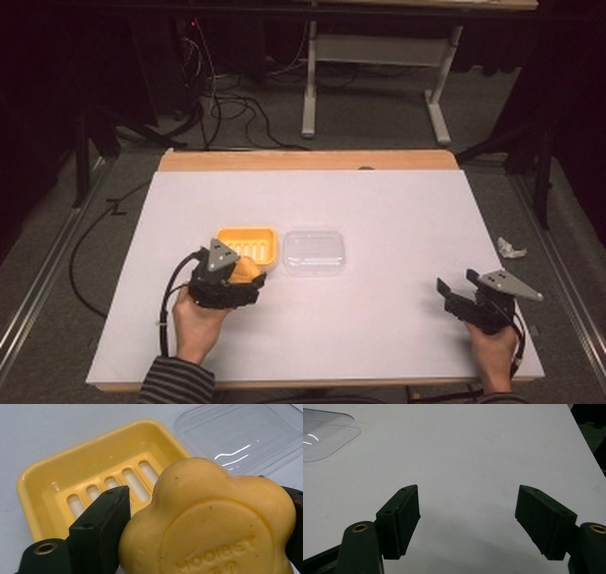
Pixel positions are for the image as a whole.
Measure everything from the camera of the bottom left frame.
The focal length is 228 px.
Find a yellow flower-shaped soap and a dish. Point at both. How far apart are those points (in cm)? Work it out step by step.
Yellow flower-shaped soap: pixel (209, 551), depth ≈ 6.9 cm
Dish: pixel (51, 476), depth ≈ 19.1 cm
Difference across the image ≈ 12.0 cm
Depth difference = 19.1 - 6.9 = 12.2 cm
Distance = √(difference across the image² + depth difference²) = √(12.0² + 12.2²) = 17.1 cm
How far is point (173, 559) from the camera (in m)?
0.07
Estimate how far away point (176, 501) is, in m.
0.07
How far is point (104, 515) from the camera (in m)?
0.07
